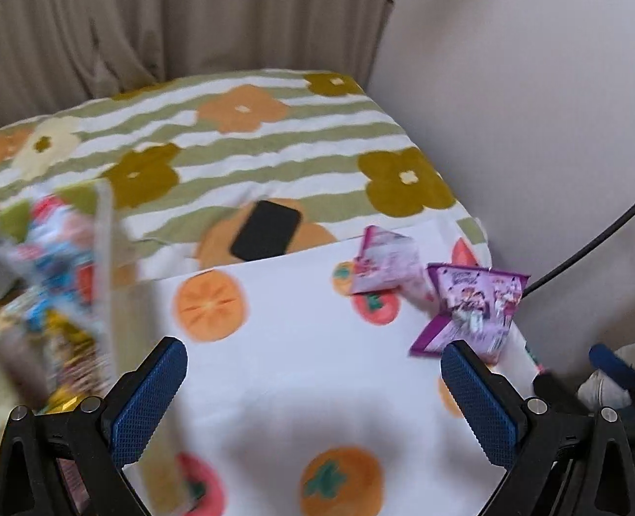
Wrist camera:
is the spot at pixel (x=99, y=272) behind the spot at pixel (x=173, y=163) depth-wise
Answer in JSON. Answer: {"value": false}
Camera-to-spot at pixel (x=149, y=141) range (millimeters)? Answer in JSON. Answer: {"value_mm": 713}
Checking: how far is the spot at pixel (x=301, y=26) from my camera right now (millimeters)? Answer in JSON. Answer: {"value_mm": 1005}
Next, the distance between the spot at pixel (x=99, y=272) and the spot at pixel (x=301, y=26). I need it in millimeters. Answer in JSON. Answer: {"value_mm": 1284}
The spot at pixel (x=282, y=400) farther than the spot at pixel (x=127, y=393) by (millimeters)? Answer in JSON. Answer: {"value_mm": 213}
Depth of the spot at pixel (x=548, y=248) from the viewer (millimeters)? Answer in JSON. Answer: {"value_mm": 661}
